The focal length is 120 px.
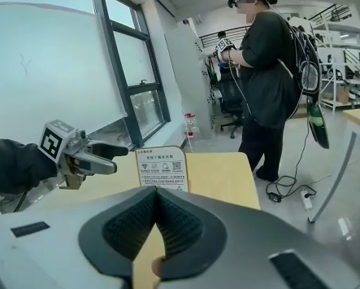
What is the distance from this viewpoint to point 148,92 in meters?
1.727

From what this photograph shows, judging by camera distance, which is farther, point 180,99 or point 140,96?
point 180,99

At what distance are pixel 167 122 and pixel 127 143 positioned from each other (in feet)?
2.928

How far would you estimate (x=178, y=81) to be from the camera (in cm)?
176.7

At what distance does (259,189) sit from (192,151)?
99.2 centimetres

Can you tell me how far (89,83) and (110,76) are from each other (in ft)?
0.948

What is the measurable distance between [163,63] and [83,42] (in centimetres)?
123.2

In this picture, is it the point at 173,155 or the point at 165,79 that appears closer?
the point at 173,155

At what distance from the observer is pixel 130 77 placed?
4.189ft

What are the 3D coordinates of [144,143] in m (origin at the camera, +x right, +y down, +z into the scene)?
(-0.429, -0.015, 1.443)

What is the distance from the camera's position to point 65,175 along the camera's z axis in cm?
21.3

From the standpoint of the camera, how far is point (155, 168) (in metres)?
0.272

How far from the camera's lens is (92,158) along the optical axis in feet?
0.675

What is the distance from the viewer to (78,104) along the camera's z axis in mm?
750

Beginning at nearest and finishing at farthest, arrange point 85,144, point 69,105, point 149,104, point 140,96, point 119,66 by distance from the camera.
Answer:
point 85,144, point 69,105, point 119,66, point 140,96, point 149,104

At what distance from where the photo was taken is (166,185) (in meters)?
0.277

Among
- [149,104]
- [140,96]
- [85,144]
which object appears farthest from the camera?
[149,104]

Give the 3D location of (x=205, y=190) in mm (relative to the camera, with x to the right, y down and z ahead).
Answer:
(62, 110, 298)

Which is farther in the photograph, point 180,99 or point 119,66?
point 180,99

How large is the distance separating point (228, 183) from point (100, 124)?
1.104m

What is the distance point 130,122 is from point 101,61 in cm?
72.1

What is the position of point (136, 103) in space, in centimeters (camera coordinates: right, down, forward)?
(-56.0, -54.3, 148.3)

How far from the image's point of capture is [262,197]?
991 mm
